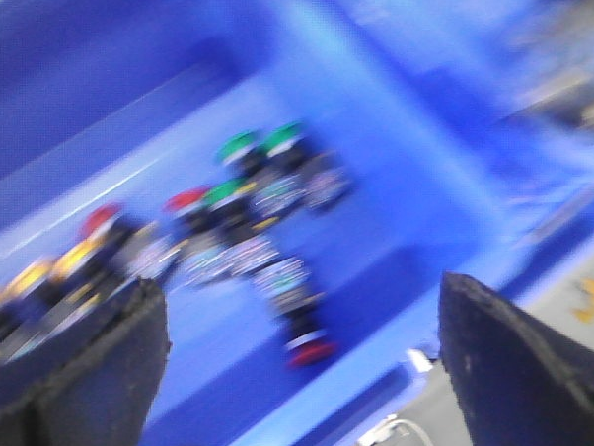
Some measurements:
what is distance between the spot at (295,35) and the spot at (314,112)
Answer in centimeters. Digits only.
7.5
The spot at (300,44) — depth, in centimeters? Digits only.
31.1
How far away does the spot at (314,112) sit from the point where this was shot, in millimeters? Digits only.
372
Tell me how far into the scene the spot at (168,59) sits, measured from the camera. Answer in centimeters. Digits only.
43.5
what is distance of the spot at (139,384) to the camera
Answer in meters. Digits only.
0.098
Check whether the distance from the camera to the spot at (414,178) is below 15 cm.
no
